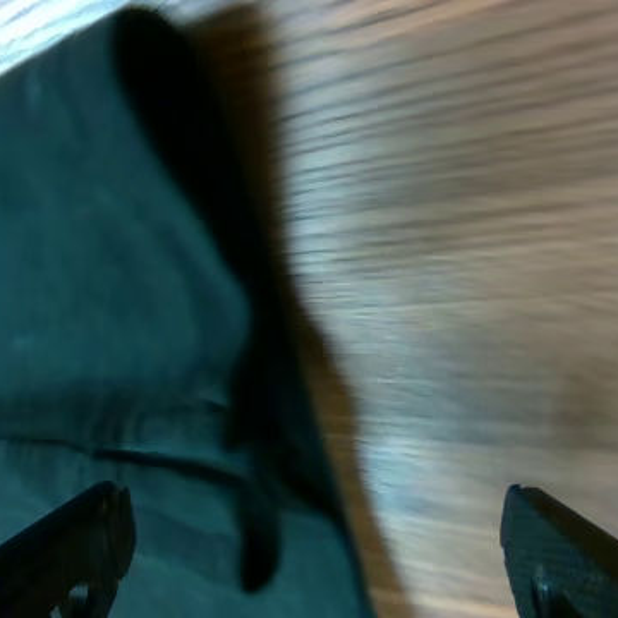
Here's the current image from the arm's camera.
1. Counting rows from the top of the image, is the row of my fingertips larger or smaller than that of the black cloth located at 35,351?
larger
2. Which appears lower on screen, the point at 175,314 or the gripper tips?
the gripper tips
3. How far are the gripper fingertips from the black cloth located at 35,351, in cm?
10.4
